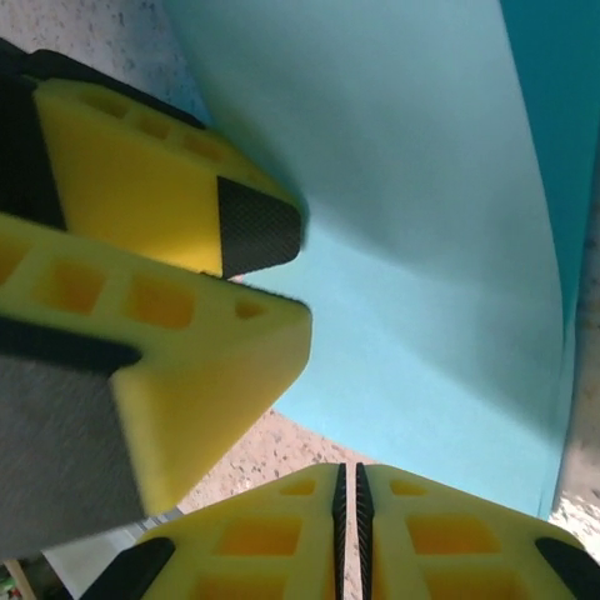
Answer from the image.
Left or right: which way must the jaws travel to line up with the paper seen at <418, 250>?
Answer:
Right, that's it.
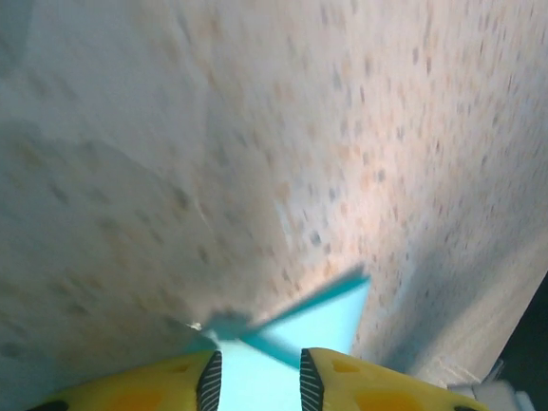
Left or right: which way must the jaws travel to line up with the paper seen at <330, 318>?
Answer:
Right, that's it.
